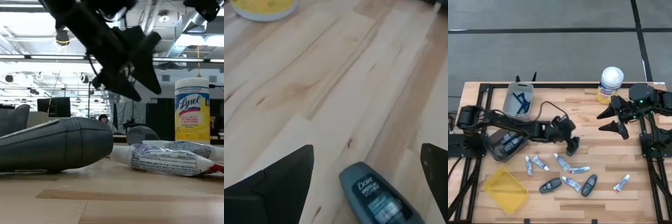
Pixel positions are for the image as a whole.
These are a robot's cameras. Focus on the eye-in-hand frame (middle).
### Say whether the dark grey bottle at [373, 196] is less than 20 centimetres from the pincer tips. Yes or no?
yes

